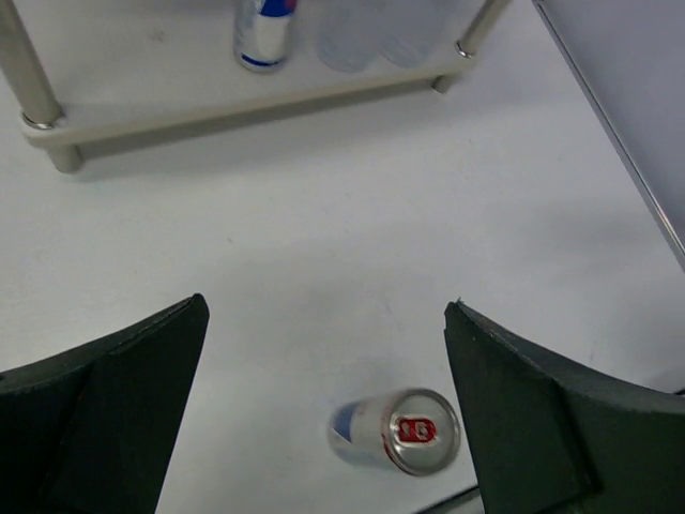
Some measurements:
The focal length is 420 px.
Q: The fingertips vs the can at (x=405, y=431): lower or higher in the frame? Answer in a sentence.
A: The fingertips are higher in the frame.
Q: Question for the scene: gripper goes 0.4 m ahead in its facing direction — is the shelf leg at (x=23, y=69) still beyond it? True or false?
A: false
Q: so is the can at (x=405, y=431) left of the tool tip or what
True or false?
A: false
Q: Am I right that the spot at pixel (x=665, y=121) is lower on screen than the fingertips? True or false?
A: False.
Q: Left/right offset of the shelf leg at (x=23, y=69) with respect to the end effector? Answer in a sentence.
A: The side-to-side move that centers the gripper on the shelf leg at (x=23, y=69) is 211 mm to the left.
